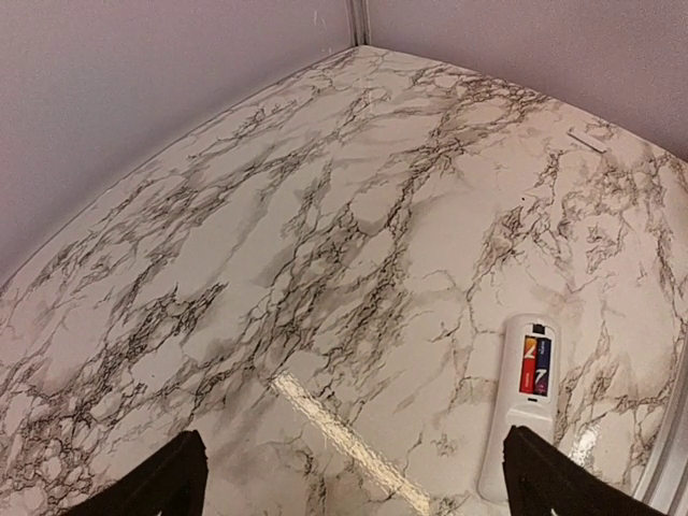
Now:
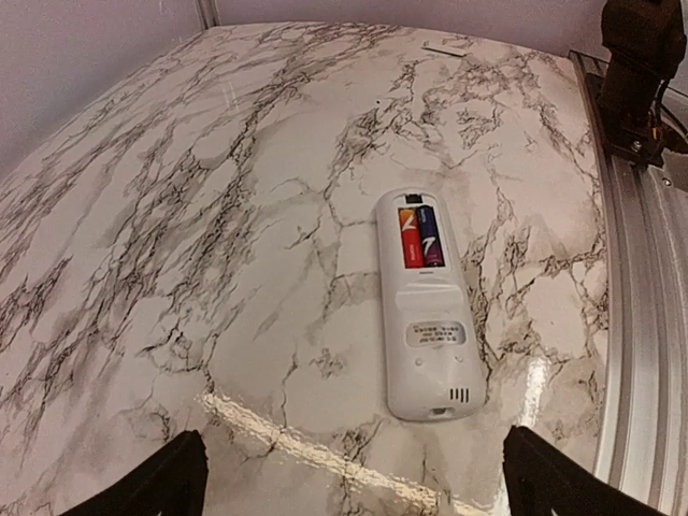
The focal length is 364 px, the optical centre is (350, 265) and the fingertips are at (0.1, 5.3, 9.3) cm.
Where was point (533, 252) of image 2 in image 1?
[613, 388]
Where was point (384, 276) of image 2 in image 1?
[500, 387]
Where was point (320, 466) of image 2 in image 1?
out of view
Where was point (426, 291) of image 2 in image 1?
[528, 415]
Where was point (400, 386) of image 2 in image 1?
[491, 478]
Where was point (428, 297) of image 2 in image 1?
[528, 420]
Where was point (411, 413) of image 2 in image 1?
[491, 497]
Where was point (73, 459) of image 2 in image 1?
[218, 469]
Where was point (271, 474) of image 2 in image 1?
[383, 514]
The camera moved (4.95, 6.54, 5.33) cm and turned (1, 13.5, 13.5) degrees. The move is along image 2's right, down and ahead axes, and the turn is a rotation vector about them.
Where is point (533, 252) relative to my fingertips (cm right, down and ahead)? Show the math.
In image 1: (613, 388)
Lens distortion: too large to triangulate
Depth ≈ 21.2 cm
Right of the camera ≈ 11.7 cm
Down from the camera ≈ -0.9 cm
Offset = (right, down, depth) - fingertips = (11.7, -0.9, 21.2) - (0.1, 5.3, 9.3) = (11.6, -6.2, 11.9) cm
Would closing now pinch that exact spot? no
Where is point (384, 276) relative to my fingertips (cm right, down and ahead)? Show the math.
In image 1: (500, 387)
Lens distortion: too large to triangulate
Depth ≈ 19.5 cm
Right of the camera = (x - centre x) · depth / focal length = (384 - 350) · 19.5 / 364 = 1.8 cm
Down from the camera = (y - centre y) · depth / focal length = (276 - 265) · 19.5 / 364 = 0.6 cm
Offset = (right, down, depth) - fingertips = (1.8, 0.6, 19.5) - (0.1, 5.3, 9.3) = (1.7, -4.7, 10.2) cm
Would closing now pinch that exact spot? no
